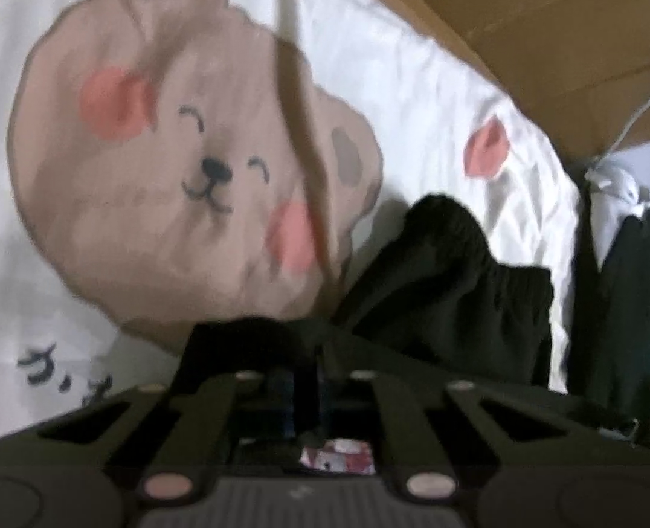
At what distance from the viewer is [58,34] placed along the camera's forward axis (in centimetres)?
15.1

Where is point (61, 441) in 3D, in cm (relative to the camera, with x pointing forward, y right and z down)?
(6.8, -4.8, 3.4)

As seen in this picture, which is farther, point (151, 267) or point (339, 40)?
point (339, 40)

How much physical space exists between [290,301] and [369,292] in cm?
3.9

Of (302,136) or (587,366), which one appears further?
(587,366)

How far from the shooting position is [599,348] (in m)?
0.405

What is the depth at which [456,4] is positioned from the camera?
37.2cm

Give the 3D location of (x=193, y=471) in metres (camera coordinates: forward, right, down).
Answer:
(0.064, -0.021, 0.033)

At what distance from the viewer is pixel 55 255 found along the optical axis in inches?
5.88

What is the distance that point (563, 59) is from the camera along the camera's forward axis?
38.1cm

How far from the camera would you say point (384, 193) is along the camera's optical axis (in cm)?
27.0

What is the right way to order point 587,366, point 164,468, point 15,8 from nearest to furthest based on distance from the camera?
point 164,468 → point 15,8 → point 587,366

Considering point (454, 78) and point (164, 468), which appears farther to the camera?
point (454, 78)

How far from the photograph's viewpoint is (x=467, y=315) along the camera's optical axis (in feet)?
0.775

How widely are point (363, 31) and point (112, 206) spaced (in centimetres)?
20.7

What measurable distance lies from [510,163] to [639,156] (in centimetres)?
25.3

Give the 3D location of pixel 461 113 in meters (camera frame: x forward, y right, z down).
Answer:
(0.343, 0.113, -0.122)

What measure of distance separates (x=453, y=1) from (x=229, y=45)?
0.913 feet

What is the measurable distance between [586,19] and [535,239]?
8.77 inches

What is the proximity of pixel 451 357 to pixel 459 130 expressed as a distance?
0.637ft

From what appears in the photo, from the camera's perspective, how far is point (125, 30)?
172 mm

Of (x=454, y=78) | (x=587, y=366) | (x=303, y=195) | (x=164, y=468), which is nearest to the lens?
(x=164, y=468)

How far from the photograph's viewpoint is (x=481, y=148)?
1.154 feet
